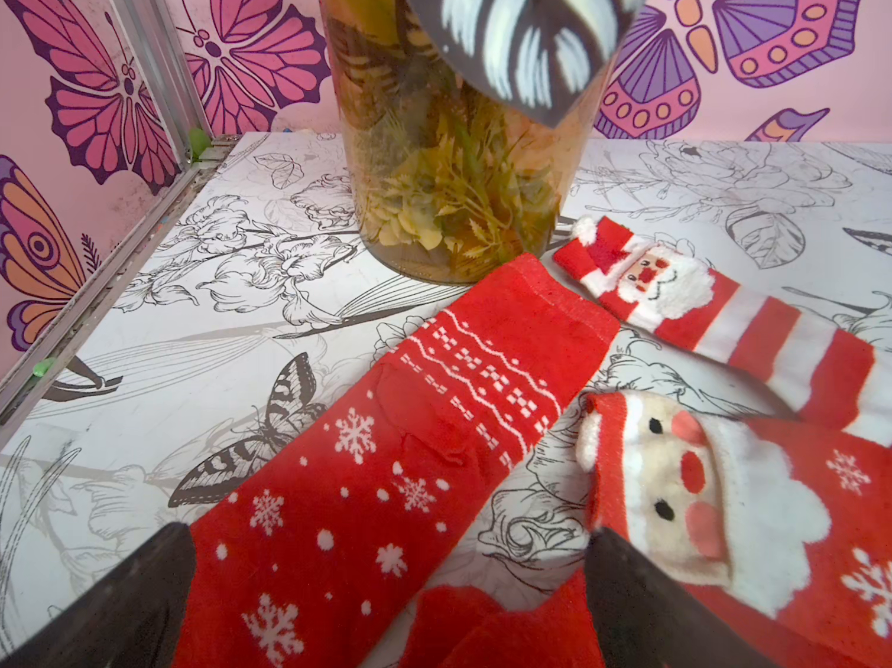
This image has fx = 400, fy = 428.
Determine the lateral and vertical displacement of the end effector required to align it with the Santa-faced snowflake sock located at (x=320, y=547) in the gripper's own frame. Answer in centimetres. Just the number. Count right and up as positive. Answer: (-2.7, -5.8)
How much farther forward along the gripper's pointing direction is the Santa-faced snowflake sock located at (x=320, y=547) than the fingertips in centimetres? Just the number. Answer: 4.1
